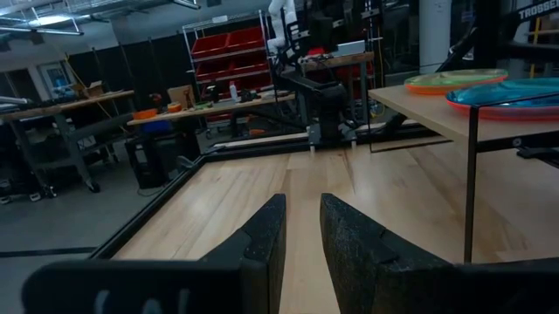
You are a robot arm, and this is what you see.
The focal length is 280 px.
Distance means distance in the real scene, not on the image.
For the log: distance between pixel (168, 73) and pixel (295, 32)?
3.6 metres
How far back from the lens is pixel (295, 32)?
0.6 metres
Pixel (98, 23) is how far from the camera?
4.3 metres
How much distance separates the camera from pixel (186, 120)?
3.2 metres
